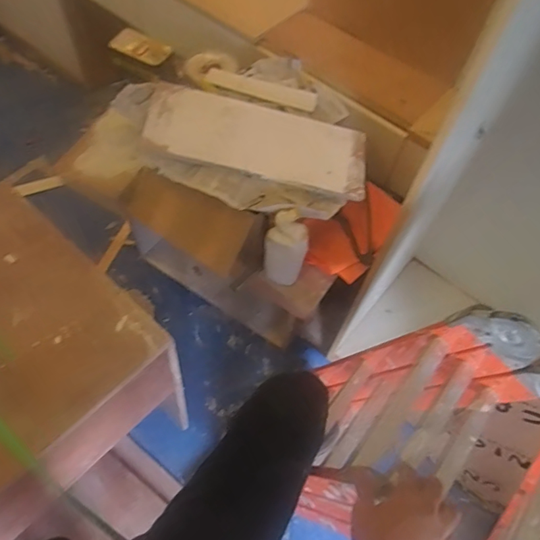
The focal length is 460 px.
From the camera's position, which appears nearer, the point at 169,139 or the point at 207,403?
the point at 169,139

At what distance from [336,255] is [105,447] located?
2.405 ft

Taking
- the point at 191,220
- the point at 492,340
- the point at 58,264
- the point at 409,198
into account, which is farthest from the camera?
the point at 191,220

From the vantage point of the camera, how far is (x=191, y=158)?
105.9cm

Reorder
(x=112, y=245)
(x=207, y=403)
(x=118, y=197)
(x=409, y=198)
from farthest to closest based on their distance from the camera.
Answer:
(x=112, y=245) → (x=207, y=403) → (x=118, y=197) → (x=409, y=198)

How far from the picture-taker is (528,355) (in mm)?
680

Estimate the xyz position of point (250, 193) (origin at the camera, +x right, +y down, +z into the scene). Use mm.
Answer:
(-45, -177, 1067)

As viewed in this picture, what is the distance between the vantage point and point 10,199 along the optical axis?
109.8 cm

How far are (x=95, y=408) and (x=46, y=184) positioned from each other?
1539 mm

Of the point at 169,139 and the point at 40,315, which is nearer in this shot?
the point at 40,315

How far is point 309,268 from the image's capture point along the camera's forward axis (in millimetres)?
1245

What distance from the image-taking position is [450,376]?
77.8 cm

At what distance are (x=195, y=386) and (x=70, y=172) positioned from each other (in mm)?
858

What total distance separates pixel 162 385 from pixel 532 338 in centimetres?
80.2

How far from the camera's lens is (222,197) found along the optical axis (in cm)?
104.3

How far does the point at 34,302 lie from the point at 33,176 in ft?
4.54

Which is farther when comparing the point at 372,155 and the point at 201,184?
the point at 372,155

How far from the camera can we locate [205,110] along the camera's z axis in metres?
1.11

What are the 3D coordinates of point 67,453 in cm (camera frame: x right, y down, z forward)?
(-40.0, 36.2, 91.5)

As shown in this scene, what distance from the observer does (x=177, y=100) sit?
110.2 centimetres

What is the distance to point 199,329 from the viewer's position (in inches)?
70.90

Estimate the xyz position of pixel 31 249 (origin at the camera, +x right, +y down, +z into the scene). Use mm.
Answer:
(-541, -46, 1050)

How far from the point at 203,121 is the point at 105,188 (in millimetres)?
462
